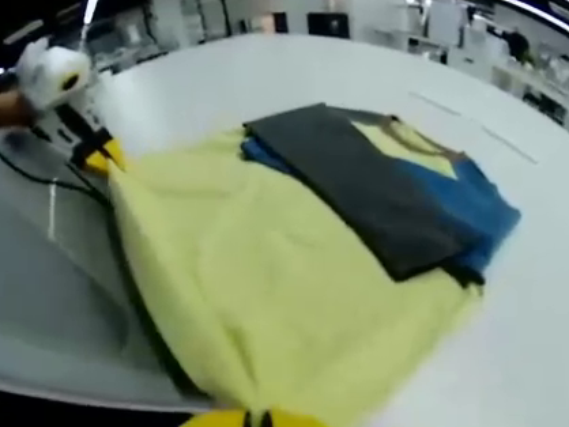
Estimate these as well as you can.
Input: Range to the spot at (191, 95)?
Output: I'd say 58.3 centimetres.
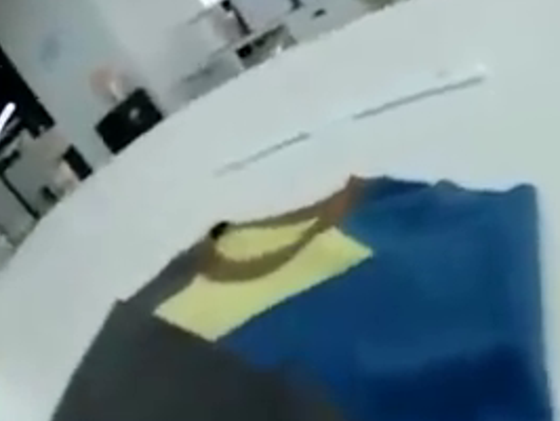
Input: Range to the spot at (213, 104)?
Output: I'd say 92.1 centimetres.
